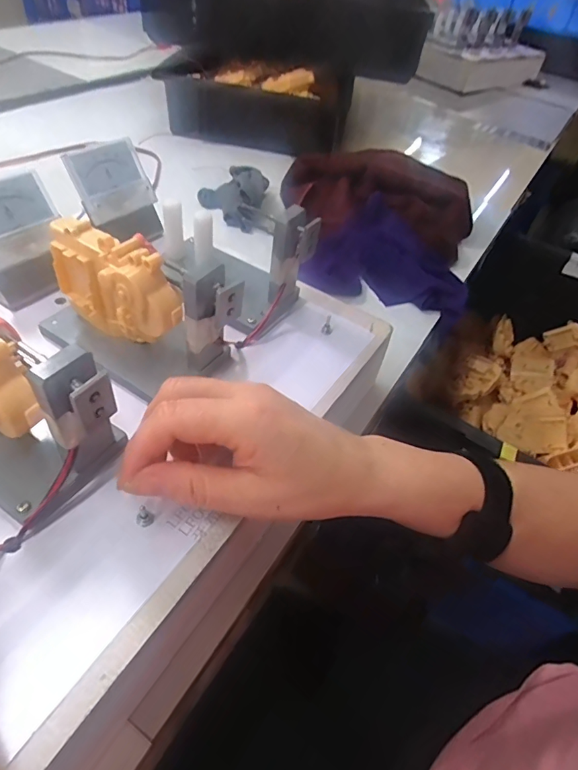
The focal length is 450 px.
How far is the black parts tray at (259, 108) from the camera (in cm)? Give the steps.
Opposite edges: (151, 75), (352, 97)
Actual size ~ 35.7 cm
Apparent size = sqrt((352 - 151)**2 + (97 - 75)**2) = 202 px
Distance from the camera = focal length * actual size / apparent size = 450 * 35.7 / 202 = 79.5 cm
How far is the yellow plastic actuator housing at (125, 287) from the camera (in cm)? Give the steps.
Opposite edges: (61, 217), (154, 341)
Actual size ~ 10.1 cm
Apparent size = sqrt((154 - 61)**2 + (341 - 217)**2) = 155 px
Distance from the camera = focal length * actual size / apparent size = 450 * 10.1 / 155 = 29.3 cm
